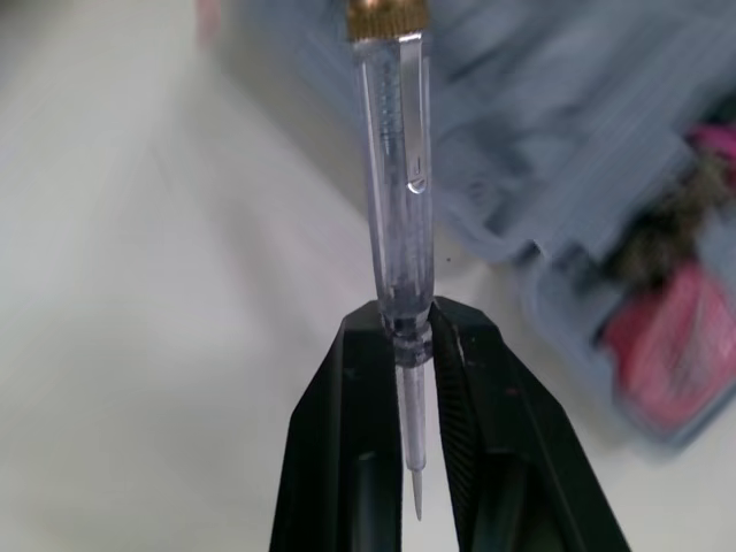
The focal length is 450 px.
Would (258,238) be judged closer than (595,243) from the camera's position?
Yes

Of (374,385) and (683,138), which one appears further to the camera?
(683,138)

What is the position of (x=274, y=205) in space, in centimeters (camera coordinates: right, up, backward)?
(-2.9, 2.1, -13.4)

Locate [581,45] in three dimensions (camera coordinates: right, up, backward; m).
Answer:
(0.065, 0.071, -0.137)

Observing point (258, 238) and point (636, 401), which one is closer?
point (258, 238)

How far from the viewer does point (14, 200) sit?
0.12m

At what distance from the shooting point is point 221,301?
13.8 cm

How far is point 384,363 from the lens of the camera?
0.230 ft

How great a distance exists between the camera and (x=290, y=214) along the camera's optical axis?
0.446 feet

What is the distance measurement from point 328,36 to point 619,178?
0.11 meters

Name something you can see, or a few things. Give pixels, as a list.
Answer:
- clear tester screwdriver (393, 173)

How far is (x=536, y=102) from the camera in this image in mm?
140

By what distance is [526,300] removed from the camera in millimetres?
152

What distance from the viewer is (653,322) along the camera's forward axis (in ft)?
0.53

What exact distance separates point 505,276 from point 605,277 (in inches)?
1.50

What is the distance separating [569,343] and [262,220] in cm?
11.3

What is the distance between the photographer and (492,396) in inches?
2.53

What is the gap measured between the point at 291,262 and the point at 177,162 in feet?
0.14
